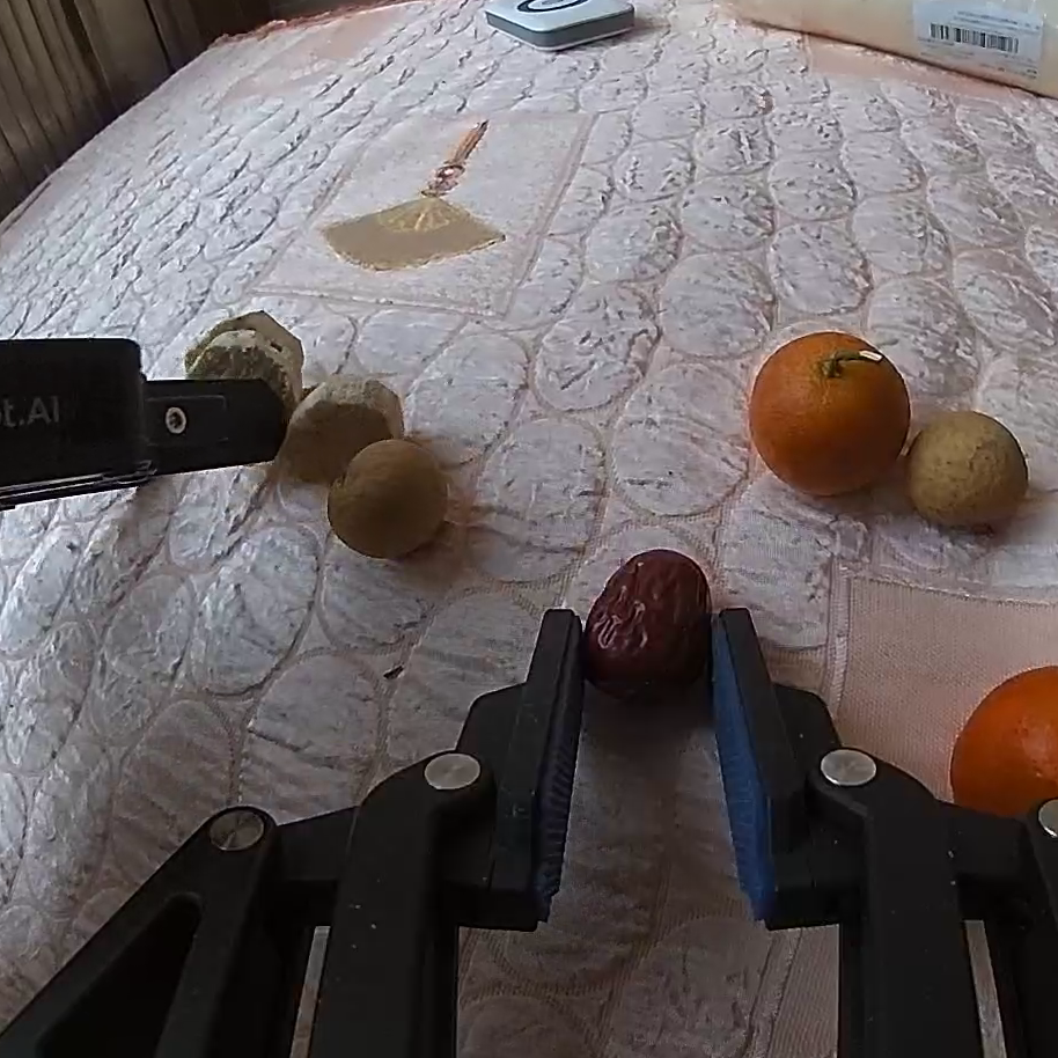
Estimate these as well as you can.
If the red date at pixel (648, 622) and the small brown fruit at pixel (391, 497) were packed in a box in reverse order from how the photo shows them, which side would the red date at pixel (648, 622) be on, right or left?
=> Left.
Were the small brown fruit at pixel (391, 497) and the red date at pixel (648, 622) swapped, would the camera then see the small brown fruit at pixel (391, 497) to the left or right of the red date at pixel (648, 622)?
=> Right.
